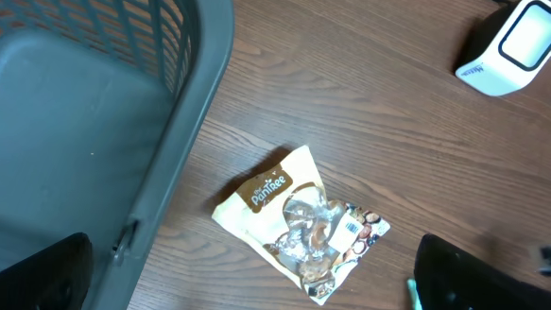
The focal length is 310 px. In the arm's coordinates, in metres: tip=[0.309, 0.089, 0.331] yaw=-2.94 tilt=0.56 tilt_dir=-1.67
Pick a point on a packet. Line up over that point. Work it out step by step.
Packet: at (310, 232)
Spot straight below the gripper: (204, 185)
Error right in the picture ≈ 0.142 m
Error up in the picture ≈ -0.063 m
Picture right, in the arm's axes = (cos(yaw), sin(yaw)) = (cos(-2.94), sin(-2.94)) = (-0.980, -0.200)
Picture up, in the arm's axes = (-sin(yaw), cos(yaw)) = (0.200, -0.980)
Move = error right × picture right + error up × picture up = 0.142 × (-0.980, -0.200) + (-0.063) × (0.200, -0.980) = (-0.152, 0.033) m
Goal = tip + move = (0.309, 0.089) + (-0.152, 0.033) = (0.157, 0.122) m
Length of the move = √((-0.152)² + 0.033²) = 0.156 m
Lined up before the move (within 0.02 m)? 0.156 ≥ 0.02, so no
